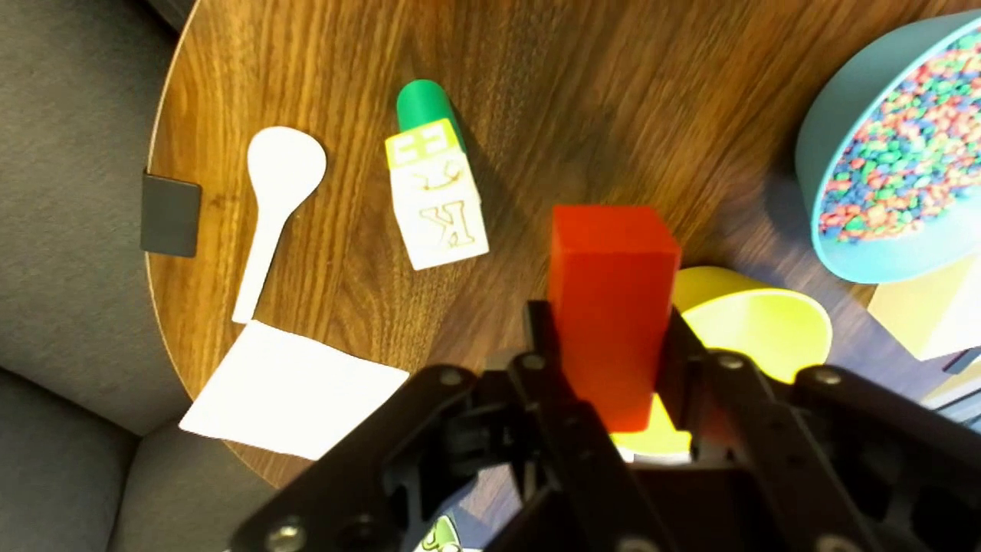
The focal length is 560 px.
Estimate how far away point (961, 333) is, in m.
0.447
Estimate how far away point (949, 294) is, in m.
0.422
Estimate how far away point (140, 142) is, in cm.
90.9
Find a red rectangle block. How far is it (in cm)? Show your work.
Pixel: (615, 246)
Opposite edges: (553, 314), (668, 321)
Size in the image = sqrt((668 - 553)^2 + (321 - 314)^2) = 115 px
Actual size ≈ 3.0 cm
Distance from the camera = focal length * actual size / size in the image = 560 * 3.0 / 115 = 14.6 cm
